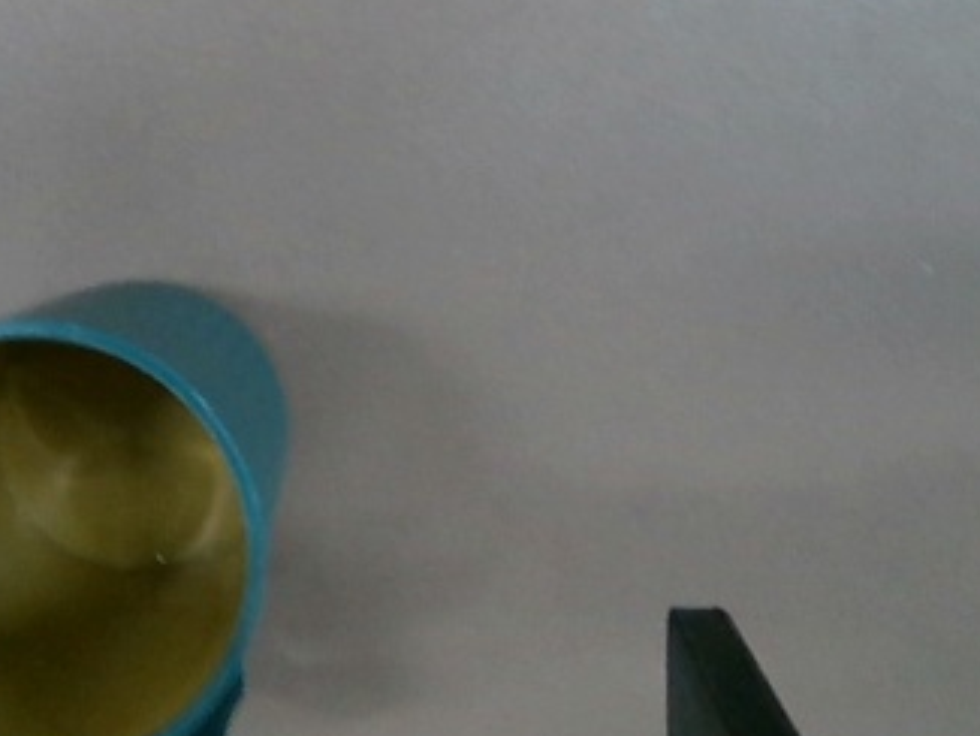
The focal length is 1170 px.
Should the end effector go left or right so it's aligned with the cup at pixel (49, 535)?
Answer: left
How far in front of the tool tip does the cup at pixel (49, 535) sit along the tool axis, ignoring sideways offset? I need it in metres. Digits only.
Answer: 0.125
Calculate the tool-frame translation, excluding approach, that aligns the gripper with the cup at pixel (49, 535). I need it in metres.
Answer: 0.076 left; 0.037 down
